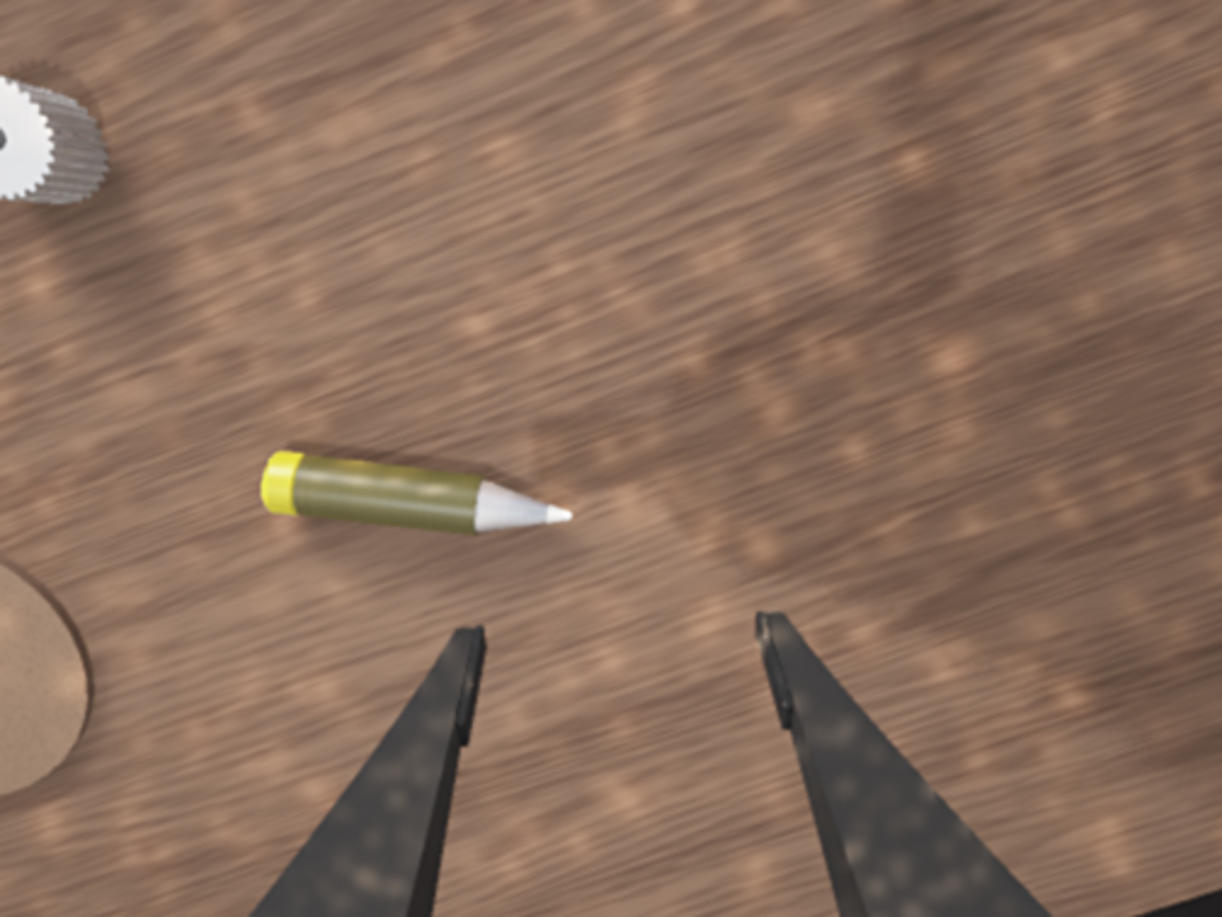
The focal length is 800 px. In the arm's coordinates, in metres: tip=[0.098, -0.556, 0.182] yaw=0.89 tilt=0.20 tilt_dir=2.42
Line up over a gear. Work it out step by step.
Gear: at (20, 141)
Spot straight below the gripper: (612, 491)
Error right in the image ≈ -0.139 m
Error up in the image ≈ 0.103 m
Image right, in the arm's axes = (cos(yaw), sin(yaw)) = (cos(0.89), sin(0.89)) = (0.629, 0.777)
Image up, in the arm's axes = (-sin(yaw), cos(yaw)) = (-0.777, 0.629)
Move = error right × image right + error up × image up = -0.139 × (0.629, 0.777) + 0.103 × (-0.777, 0.629) = (-0.167, -0.043) m
New position = tip + move = (0.098, -0.556) + (-0.167, -0.043) = (-0.069, -0.599) m
Distance to move = √((-0.167)² + (-0.043)²) = 0.172 m
Lined up to begin with (within 0.02 m)? 0.172 ≥ 0.02, so no
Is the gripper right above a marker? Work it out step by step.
Marker: at (396, 496)
Spot straight below the gripper: (612, 491)
Error right in the image ≈ -0.061 m
Error up in the image ≈ 0.007 m
Image right, in the arm's axes = (cos(yaw), sin(yaw)) = (cos(0.89), sin(0.89)) = (0.629, 0.777)
Image up, in the arm's axes = (-sin(yaw), cos(yaw)) = (-0.777, 0.629)
Move = error right × image right + error up × image up = -0.061 × (0.629, 0.777) + 0.007 × (-0.777, 0.629) = (-0.044, -0.043) m
New position = tip + move = (0.098, -0.556) + (-0.044, -0.043) = (0.054, -0.599) m
Distance to move = √((-0.044)² + (-0.043)²) = 0.062 m
Lined up (within 0.02 m)? 0.062 ≥ 0.02, so no
